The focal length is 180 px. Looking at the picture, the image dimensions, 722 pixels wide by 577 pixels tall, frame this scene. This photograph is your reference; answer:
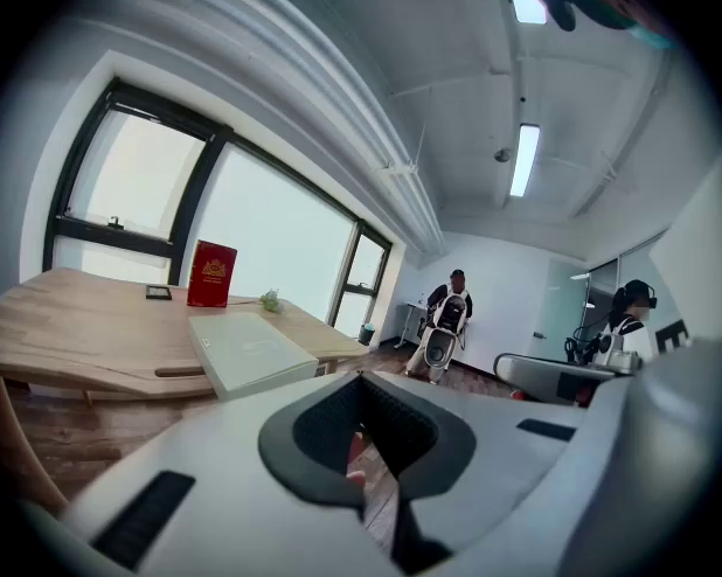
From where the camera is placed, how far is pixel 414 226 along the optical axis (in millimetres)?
2359

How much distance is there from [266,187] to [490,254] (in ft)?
11.19

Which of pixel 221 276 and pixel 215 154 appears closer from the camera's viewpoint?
pixel 221 276

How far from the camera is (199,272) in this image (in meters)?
0.56

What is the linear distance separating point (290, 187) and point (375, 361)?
7.589 feet

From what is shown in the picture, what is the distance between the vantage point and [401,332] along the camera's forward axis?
3.50 meters

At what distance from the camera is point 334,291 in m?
2.18

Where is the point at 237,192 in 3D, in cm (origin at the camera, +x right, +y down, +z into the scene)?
(-89.9, -70.4, 103.7)

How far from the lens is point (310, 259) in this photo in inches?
69.77

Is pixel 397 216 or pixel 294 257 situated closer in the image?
pixel 294 257

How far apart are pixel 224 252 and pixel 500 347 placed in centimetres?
362.6

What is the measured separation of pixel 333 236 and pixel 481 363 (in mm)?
3114

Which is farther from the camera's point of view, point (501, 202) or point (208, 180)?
point (501, 202)

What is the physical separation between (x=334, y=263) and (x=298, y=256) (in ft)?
1.71

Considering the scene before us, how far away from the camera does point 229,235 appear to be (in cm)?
109.5

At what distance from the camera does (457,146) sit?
1.82 metres

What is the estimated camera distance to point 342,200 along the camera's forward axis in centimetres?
170.6

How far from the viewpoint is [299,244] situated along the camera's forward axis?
161.6cm

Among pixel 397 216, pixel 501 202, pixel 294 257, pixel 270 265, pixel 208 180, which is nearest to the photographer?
pixel 208 180

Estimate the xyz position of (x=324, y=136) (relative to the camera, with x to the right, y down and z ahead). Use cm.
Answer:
(-27.7, -115.9, 107.6)

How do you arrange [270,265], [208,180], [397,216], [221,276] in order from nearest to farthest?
1. [221,276]
2. [208,180]
3. [270,265]
4. [397,216]

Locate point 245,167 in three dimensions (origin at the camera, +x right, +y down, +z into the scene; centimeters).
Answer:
(-84.7, -89.3, 101.1)

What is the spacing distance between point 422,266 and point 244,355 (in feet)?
11.23
